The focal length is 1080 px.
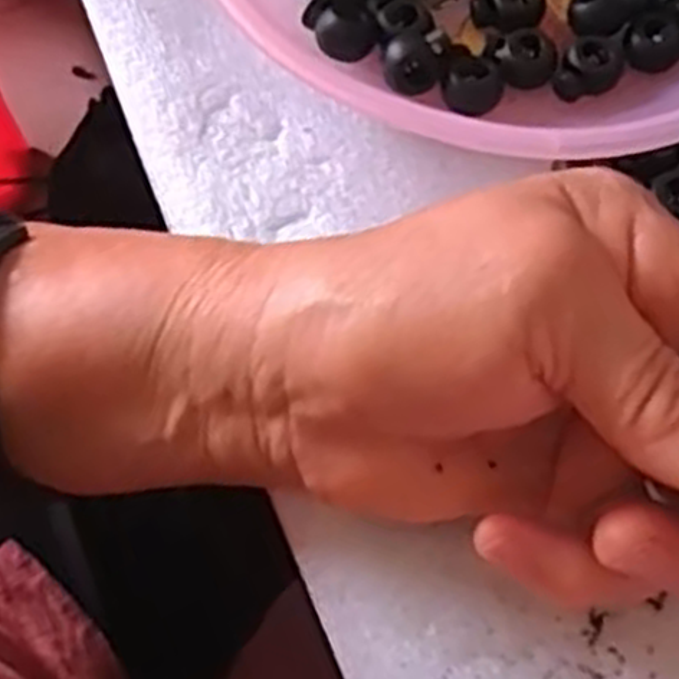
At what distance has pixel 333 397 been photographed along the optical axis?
223 millimetres

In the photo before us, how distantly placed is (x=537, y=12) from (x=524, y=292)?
5.72 inches

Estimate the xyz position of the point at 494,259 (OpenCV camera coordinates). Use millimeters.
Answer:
(30, -16, 207)

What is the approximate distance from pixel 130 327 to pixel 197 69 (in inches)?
4.30

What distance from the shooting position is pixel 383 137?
307 millimetres

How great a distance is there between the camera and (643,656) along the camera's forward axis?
256 millimetres

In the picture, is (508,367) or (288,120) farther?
(288,120)

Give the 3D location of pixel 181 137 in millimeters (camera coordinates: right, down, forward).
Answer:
(-46, -59, 312)

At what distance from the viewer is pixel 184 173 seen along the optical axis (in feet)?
1.01

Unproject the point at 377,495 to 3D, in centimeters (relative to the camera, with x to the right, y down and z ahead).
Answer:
(0.8, 3.3, 23.8)

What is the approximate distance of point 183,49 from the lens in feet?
1.06

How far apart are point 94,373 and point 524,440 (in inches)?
3.83

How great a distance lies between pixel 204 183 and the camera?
1.007 feet

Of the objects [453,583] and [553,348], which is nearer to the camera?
[553,348]

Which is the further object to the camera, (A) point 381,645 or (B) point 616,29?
(B) point 616,29

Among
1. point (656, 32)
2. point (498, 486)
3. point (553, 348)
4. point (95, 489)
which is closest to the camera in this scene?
point (553, 348)

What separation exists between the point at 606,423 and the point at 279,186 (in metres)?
0.13

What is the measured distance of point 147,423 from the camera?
0.823 feet

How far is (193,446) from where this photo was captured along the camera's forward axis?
0.25 meters

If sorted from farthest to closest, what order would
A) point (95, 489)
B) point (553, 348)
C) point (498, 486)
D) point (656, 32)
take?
point (656, 32) > point (95, 489) > point (498, 486) > point (553, 348)

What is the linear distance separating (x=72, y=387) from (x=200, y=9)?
137mm

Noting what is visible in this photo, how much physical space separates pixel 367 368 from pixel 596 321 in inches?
1.80

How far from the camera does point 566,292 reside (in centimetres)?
20.4
